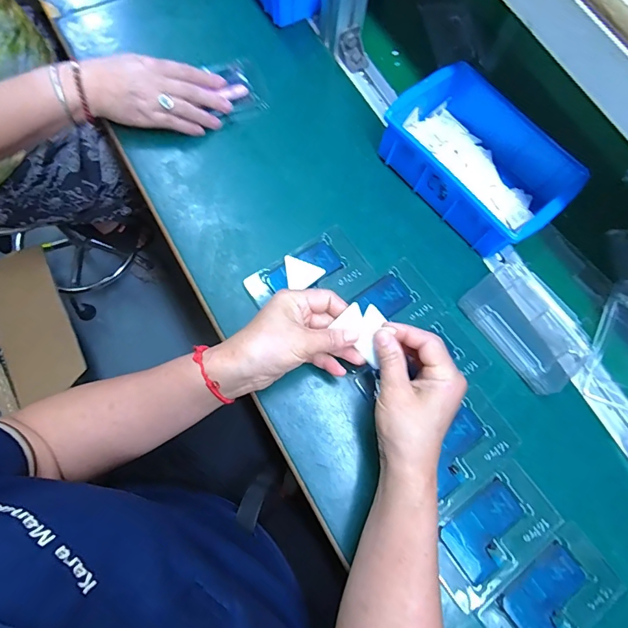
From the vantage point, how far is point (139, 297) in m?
1.160

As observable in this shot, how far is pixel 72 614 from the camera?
193 mm

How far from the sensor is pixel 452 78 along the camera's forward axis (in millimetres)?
472

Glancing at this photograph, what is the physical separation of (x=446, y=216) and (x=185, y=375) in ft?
1.068

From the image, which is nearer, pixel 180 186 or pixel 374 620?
pixel 374 620

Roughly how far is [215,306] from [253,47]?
0.375 metres

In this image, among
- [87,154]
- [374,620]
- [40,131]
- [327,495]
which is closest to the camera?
[374,620]

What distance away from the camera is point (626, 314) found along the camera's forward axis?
454 millimetres

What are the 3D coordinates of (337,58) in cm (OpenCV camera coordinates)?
(3.0, -33.8, 53.8)

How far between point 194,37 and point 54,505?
0.581 m

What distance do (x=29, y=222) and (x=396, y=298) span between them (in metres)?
0.627

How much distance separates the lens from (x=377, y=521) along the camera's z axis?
1.083 feet

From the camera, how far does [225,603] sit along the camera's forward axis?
0.846 feet

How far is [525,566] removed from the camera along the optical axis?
0.375 metres

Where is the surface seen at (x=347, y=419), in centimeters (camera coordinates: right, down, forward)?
(3.4, 10.6, 41.0)

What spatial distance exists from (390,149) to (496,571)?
17.37 inches

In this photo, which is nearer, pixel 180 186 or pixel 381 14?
pixel 180 186

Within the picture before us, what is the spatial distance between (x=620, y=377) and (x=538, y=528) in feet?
0.633

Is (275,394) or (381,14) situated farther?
(381,14)

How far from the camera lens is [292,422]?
1.347ft

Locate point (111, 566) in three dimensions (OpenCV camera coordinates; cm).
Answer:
(-11.2, 13.9, 22.4)

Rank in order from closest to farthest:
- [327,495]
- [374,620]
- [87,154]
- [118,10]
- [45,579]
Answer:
[45,579]
[374,620]
[327,495]
[118,10]
[87,154]

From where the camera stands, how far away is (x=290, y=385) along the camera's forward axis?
1.372ft
